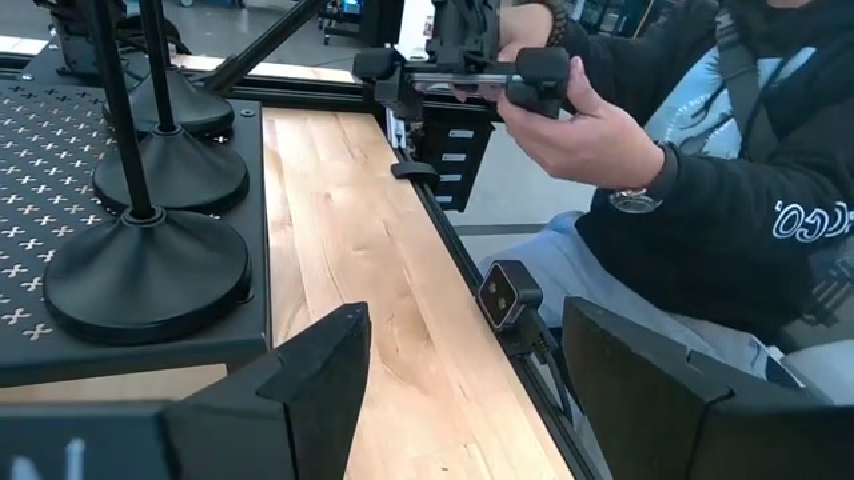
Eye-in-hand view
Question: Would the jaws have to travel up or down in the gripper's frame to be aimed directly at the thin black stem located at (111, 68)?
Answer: up

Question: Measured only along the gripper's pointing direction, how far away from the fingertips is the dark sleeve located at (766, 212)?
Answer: 26.1 cm

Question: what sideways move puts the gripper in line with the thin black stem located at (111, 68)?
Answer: left by 10.8 cm

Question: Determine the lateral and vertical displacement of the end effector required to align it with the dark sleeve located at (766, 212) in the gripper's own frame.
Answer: right by 27.9 cm / down by 4.5 cm

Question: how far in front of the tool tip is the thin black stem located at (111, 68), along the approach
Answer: 4.4 cm

